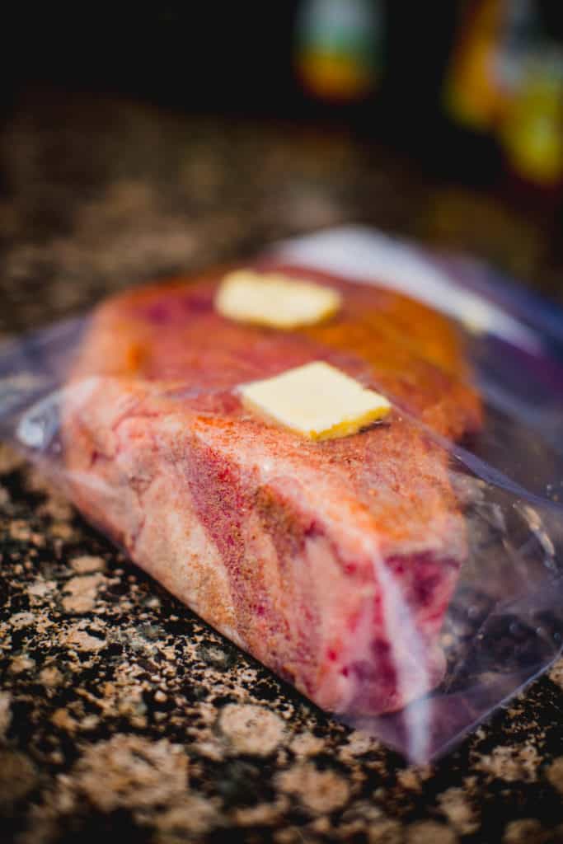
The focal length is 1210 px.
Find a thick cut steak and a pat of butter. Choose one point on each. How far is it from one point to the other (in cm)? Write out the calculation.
Thick cut steak: pixel (279, 491), depth ~ 28.6 cm
Pat of butter: pixel (315, 400), depth ~ 31.1 cm
Offset in the image plane ~ 2.4 cm
Depth offset = 31.1 - 28.6 = 2.5 cm
Straight-line distance = sqrt(offset in the image plane**2 + depth offset**2) = sqrt(2.4**2 + 2.5**2) = 3.5 cm
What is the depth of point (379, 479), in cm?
29.3
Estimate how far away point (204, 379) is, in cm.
33.1
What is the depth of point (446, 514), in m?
0.289
